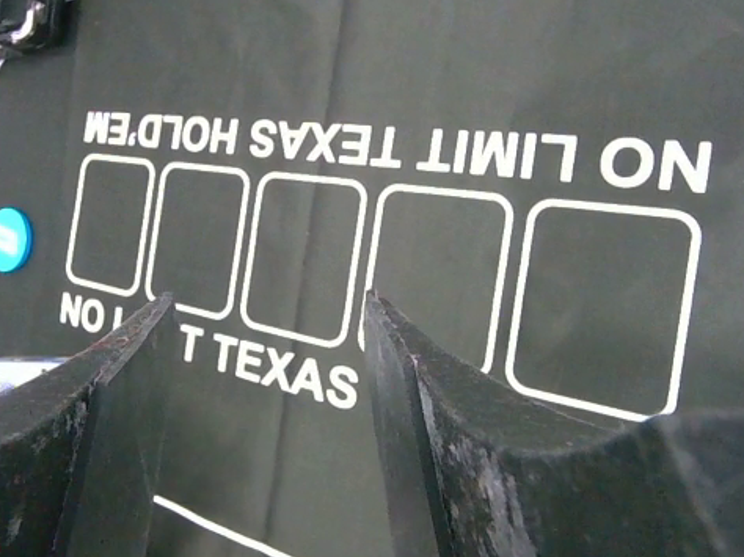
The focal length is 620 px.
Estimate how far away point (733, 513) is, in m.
0.032
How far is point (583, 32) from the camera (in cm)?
29.2
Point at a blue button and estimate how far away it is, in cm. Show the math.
Location: (10, 232)
Endpoints: (4, 272), (12, 210)
Span in pixels = √((12 - 4)² + (272 - 210)²) = 63 px
Physical span ≈ 4.9 cm
Depth = focal length × physical span / span in pixels = 620 × 4.9 / 63 = 48.2 cm
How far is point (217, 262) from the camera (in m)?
0.388
